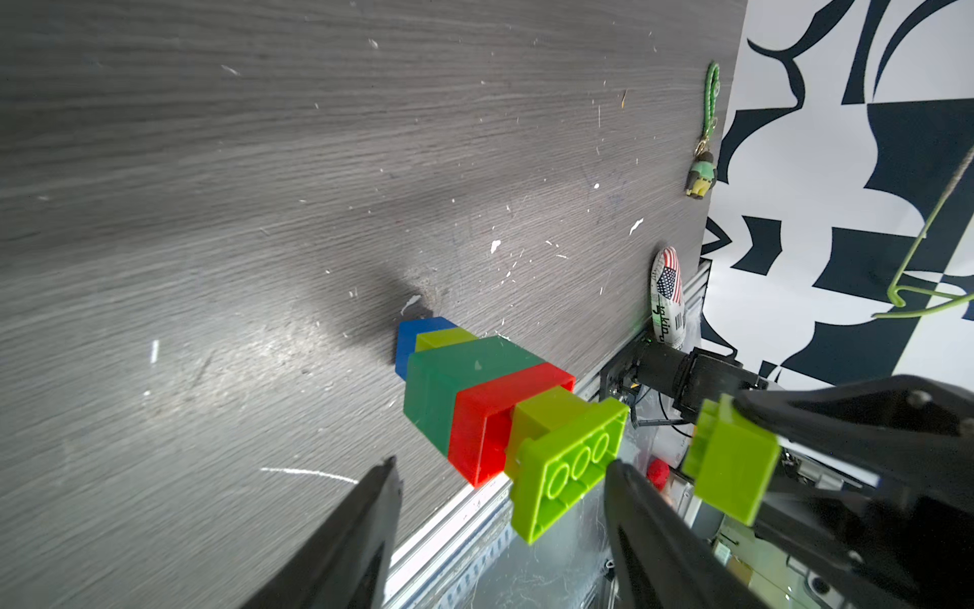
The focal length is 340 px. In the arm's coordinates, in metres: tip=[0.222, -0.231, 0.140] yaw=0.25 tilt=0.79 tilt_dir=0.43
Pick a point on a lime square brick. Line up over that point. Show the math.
Lime square brick: at (733, 469)
Going straight down, the gripper lands at: (328, 337)
Offset right in the image ≈ 0.074 m
Offset up in the image ≈ -0.016 m
Image right, in the arm's axes = (cos(yaw), sin(yaw)) = (cos(0.25), sin(0.25)) = (0.969, 0.247)
Image up, in the arm's axes = (-sin(yaw), cos(yaw)) = (-0.247, 0.969)
Move = offset right × image right + offset up × image up = 0.074 × (0.969, 0.247) + (-0.016) × (-0.247, 0.969) = (0.076, 0.003) m
New position = tip + move = (0.222, -0.231) + (0.076, 0.003) = (0.298, -0.228) m
Length of the move = √(0.076² + 0.003²) = 0.076 m
Lined up before the move (within 0.02 m)? 0.076 ≥ 0.02, so no
